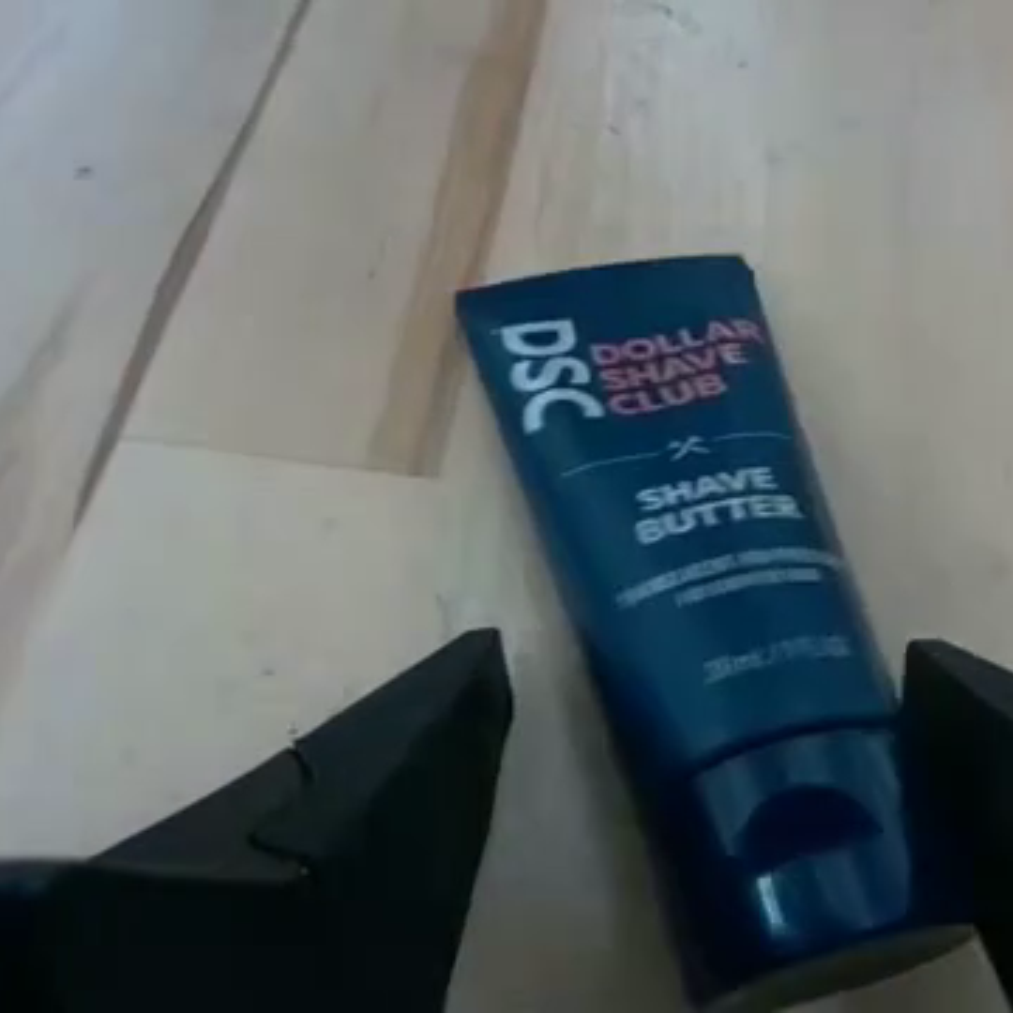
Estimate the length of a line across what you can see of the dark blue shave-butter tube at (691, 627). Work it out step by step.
Physical size ≈ 3.0 cm
Edge pixels: (587, 663), (850, 573)
Apparent size = √((850 − 587)² + (663 − 573)²) = 278 px
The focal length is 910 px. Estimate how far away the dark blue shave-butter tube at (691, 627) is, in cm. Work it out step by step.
Depth = focal length × physical size ÷ apparent size = 910 × 3.0 ÷ 278 = 9.8 cm
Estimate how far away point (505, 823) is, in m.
0.10
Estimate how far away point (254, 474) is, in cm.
11.9
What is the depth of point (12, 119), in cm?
14.5
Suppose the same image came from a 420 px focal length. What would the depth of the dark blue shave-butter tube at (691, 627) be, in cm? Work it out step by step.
Depth = focal length × physical size ÷ apparent size = 420 × 3.0 ÷ 278 = 4.5 cm
